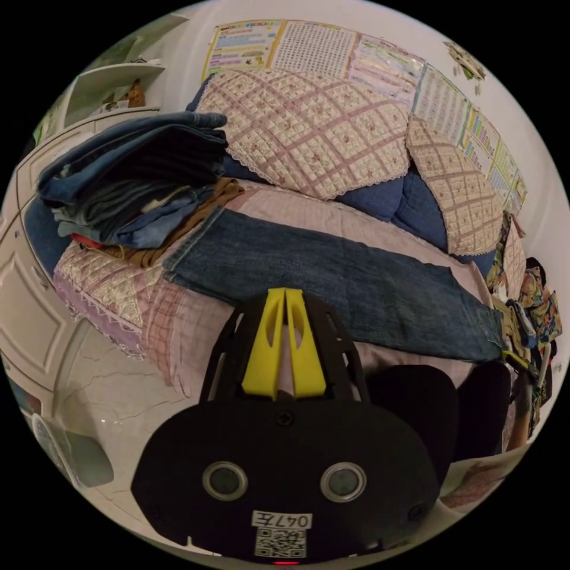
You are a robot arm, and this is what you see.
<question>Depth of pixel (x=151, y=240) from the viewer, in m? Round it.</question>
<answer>Somewhere near 0.41 m.</answer>
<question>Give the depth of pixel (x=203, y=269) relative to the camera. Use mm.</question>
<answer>Depth: 442 mm.</answer>
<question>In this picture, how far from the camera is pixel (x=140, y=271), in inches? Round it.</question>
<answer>Looks like 17 in.</answer>
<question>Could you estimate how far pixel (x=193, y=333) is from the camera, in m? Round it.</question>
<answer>I'd estimate 0.37 m.</answer>
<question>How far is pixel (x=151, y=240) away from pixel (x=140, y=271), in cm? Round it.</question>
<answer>Somewhere around 11 cm.</answer>
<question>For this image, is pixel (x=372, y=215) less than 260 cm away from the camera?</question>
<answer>yes</answer>
